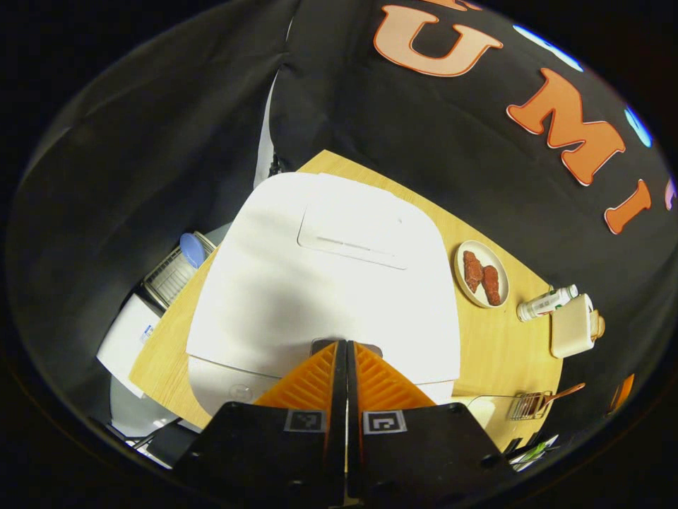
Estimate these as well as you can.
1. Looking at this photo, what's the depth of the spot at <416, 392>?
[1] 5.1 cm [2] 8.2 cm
[2]
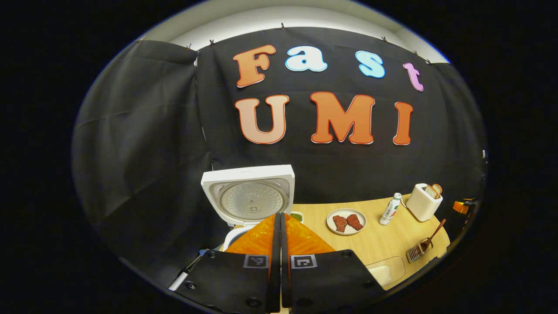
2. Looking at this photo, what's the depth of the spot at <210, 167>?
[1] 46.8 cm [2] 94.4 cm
[2]
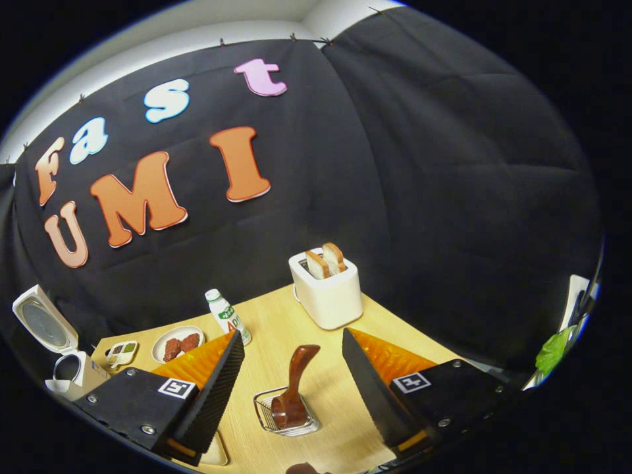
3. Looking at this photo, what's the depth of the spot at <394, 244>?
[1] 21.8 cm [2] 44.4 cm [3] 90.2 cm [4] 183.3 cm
[3]
